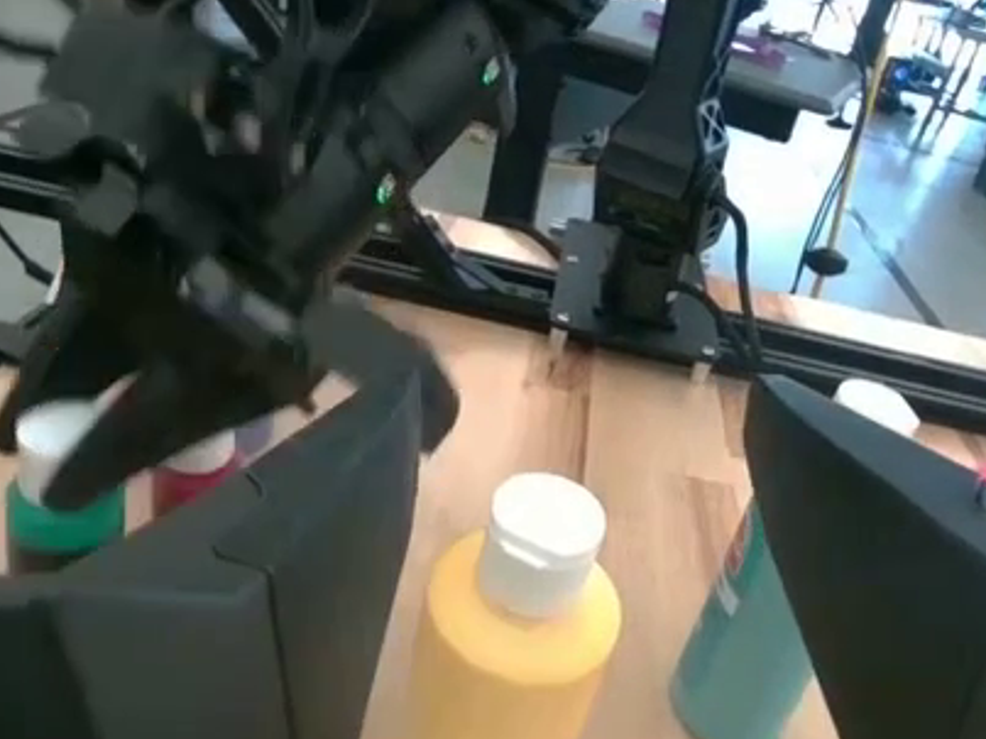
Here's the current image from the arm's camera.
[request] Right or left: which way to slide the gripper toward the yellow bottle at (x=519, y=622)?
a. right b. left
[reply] b
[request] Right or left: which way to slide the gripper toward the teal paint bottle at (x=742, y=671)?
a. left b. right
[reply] b
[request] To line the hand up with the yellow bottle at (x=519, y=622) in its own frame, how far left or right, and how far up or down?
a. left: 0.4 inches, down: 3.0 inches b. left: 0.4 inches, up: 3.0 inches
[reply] a
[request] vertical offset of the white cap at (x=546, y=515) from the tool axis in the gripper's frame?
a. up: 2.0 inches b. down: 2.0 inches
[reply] b
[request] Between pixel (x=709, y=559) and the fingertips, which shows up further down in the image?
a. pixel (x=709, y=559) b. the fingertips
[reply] a
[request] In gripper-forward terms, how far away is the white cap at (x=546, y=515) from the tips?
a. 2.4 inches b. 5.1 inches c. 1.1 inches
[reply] a
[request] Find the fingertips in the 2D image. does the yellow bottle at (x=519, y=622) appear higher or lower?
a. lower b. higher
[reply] a
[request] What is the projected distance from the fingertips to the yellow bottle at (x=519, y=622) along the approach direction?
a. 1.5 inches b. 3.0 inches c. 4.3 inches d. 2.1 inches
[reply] d
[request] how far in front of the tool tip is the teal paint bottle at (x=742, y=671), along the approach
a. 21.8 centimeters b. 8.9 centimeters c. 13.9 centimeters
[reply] c
